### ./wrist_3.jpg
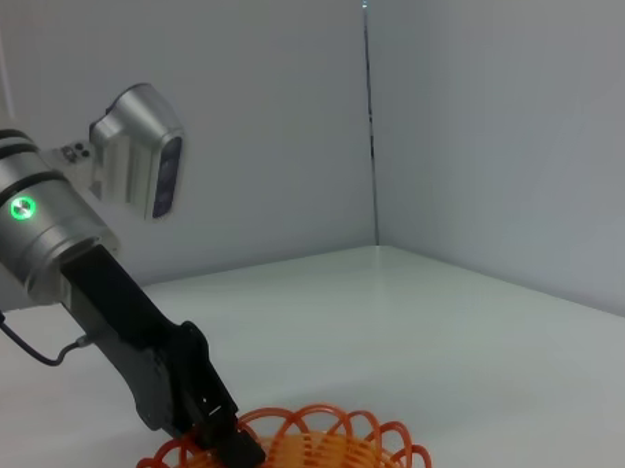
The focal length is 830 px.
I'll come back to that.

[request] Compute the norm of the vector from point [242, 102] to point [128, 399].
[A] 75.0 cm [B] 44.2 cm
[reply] B
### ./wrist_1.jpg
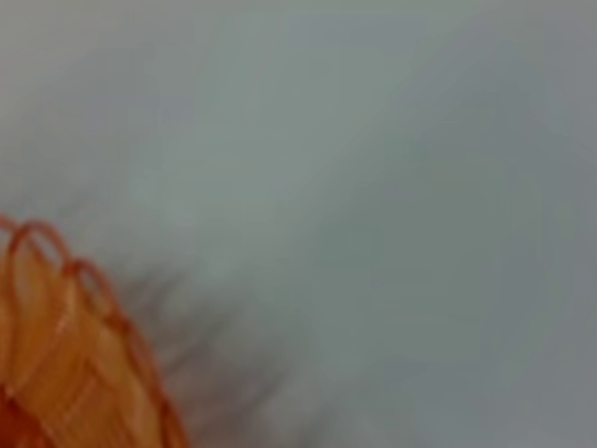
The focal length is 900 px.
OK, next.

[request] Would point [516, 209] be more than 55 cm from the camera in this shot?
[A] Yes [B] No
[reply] B
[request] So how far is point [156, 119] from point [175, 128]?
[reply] 1.1 cm
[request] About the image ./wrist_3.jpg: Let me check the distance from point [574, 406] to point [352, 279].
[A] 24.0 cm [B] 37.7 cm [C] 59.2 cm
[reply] B
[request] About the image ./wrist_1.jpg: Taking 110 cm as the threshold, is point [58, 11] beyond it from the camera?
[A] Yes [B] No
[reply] B
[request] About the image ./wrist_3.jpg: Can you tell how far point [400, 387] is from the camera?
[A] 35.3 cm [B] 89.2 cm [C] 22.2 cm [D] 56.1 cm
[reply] D
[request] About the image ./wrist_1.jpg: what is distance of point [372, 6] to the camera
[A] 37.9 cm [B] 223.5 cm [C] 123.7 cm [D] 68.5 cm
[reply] A
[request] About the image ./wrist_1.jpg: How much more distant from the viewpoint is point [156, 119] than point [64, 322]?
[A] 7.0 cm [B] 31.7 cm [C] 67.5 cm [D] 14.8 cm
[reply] A
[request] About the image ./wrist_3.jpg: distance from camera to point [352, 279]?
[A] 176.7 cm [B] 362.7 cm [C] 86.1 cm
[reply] C
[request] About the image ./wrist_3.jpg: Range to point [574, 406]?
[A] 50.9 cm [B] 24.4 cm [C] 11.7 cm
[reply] A
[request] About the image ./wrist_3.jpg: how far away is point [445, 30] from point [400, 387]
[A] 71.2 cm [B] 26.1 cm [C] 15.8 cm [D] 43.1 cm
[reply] D
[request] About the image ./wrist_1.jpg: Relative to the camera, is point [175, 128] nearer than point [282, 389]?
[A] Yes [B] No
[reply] B
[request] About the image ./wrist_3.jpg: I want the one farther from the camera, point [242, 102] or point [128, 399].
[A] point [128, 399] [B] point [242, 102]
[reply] B
